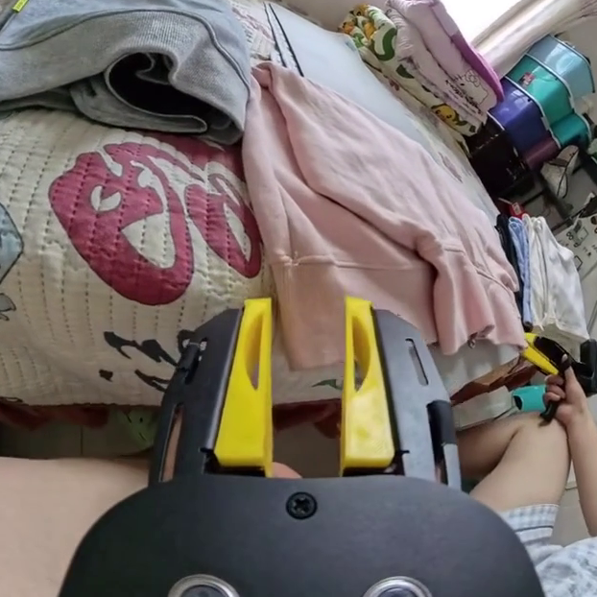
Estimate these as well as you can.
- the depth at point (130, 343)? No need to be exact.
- About 9 in
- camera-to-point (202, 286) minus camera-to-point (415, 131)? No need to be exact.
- About -25 in
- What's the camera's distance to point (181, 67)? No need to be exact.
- About 8 in
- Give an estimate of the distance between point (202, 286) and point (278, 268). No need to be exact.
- About 3 in
